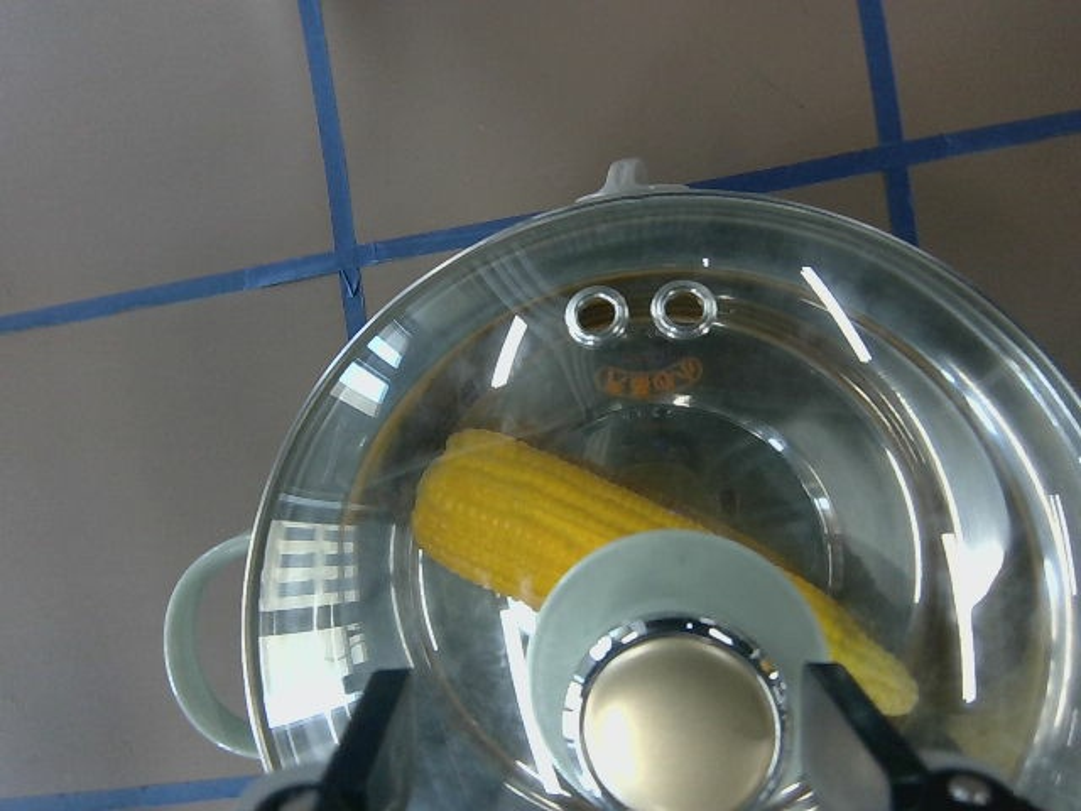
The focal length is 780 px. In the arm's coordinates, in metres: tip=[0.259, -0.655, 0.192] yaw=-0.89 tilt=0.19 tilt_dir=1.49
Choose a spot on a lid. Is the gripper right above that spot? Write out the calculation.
Lid: at (592, 435)
Where the gripper would land: (603, 693)
Gap right in the picture ≈ -0.012 m
Gap up in the picture ≈ 0.052 m
Picture right, in the arm's axes = (cos(yaw), sin(yaw)) = (cos(-0.89), sin(-0.89)) = (0.629, -0.777)
Picture up, in the arm's axes = (-sin(yaw), cos(yaw)) = (0.777, 0.629)
Move = gap right · picture right + gap up · picture up = -0.012 · (0.629, -0.777) + 0.052 · (0.777, 0.629) = (0.033, 0.042) m
Goal = tip + move = (0.259, -0.655) + (0.033, 0.042) = (0.292, -0.613) m
Distance to move = √(0.033² + 0.042²) = 0.053 m
Lined up (within 0.02 m)? 0.053 ≥ 0.02, so no
